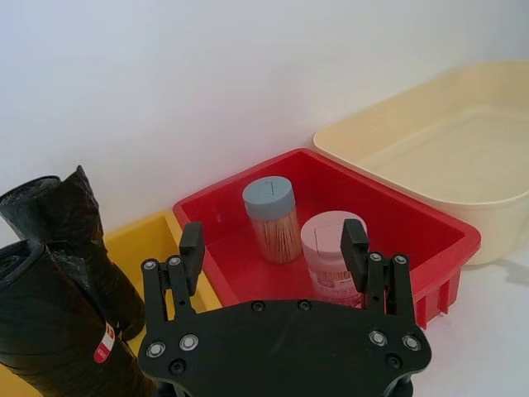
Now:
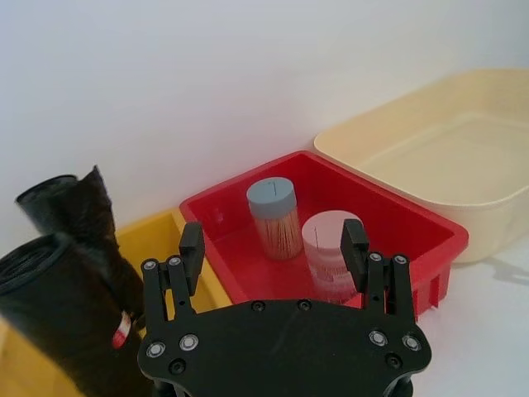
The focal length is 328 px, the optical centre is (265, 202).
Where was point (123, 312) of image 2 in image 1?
[106, 324]
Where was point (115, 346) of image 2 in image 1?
[98, 361]
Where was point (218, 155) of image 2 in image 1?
[213, 154]
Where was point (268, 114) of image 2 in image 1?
[265, 111]
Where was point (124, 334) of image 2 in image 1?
[108, 348]
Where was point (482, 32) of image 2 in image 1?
[486, 24]
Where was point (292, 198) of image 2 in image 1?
[290, 198]
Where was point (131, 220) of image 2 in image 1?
[121, 223]
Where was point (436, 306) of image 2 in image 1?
[445, 312]
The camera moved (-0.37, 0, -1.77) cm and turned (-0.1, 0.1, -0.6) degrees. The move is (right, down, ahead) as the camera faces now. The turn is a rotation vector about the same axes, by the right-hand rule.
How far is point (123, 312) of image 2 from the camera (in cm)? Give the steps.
In image 1: (106, 324)
Lens distortion: small
Without the rotation = (106, 324) rotated by (0.1, -0.1, 0.6) degrees = (104, 322)
Parallax in x = 104 - 123 = -19 px
Pixels from centre = 104 - 265 = -161 px
Depth = (focal length * move right - pixels from centre * move ahead) / parallax = (328 * (-0.37) - (-161) * (-1.77)) / (-19) = (-121.36 - 284.97) / (-19) = -406.33 / (-19) = 21.4 cm
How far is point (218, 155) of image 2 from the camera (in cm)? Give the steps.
In image 1: (213, 154)
Lens distortion: small
Without the rotation = (213, 154) rotated by (0.1, -0.1, 0.6) degrees = (213, 153)
Parallax in x = 213 - 218 = -5 px, too small to triangulate
Depth: about 40.1 cm
